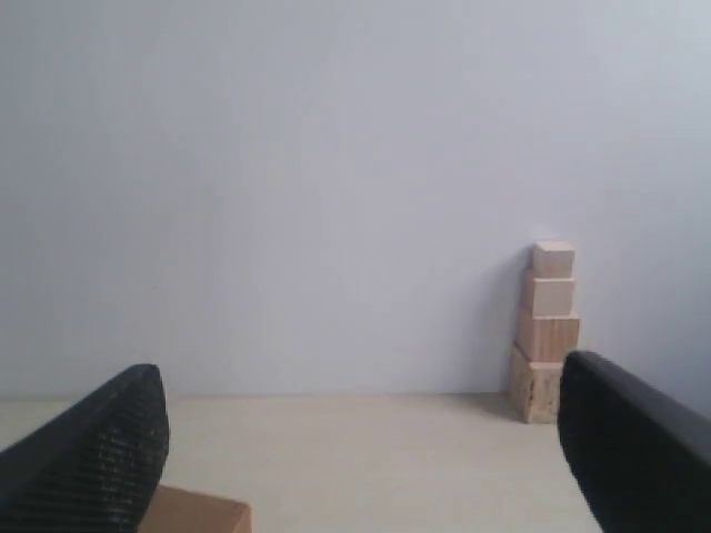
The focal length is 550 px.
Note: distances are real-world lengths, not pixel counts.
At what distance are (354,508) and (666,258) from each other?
1.706ft

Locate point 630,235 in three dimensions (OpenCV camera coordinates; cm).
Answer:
(36.9, -1.2, 73.5)

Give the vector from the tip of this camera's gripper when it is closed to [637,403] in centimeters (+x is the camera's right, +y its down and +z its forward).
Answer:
(4.6, -0.7, -2.8)

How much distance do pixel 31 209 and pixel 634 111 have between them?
776 millimetres

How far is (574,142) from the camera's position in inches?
27.46

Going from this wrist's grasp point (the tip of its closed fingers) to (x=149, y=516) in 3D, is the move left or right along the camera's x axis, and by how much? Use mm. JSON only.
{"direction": "left", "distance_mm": 159}

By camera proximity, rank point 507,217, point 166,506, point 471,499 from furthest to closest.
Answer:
point 507,217, point 471,499, point 166,506

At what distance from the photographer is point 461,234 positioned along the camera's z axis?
732mm

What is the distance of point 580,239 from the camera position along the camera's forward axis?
73.6 cm

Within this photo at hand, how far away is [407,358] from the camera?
0.785 m

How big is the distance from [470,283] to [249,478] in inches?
14.66

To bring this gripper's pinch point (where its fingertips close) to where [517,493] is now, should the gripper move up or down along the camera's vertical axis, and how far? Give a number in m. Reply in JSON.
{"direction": "down", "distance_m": 0.240}

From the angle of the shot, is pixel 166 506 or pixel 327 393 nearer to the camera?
pixel 166 506

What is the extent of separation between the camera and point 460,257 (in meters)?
0.741

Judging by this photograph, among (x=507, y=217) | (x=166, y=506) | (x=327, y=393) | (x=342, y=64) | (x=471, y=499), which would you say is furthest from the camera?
(x=327, y=393)

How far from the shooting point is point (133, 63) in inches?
26.15

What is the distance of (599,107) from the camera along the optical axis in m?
0.684

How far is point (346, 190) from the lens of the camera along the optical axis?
71.2cm

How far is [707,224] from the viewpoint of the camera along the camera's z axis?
73.2 centimetres

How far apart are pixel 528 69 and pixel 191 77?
409mm

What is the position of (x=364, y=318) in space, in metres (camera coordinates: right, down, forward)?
(0.016, 0.103, 0.766)

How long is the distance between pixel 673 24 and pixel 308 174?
0.474 m

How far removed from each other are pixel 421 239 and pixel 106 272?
0.426 meters

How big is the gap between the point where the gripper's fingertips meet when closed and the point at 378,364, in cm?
68.3

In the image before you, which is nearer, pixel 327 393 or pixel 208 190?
pixel 208 190

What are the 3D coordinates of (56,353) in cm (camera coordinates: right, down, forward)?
(-41.7, 15.3, 77.4)
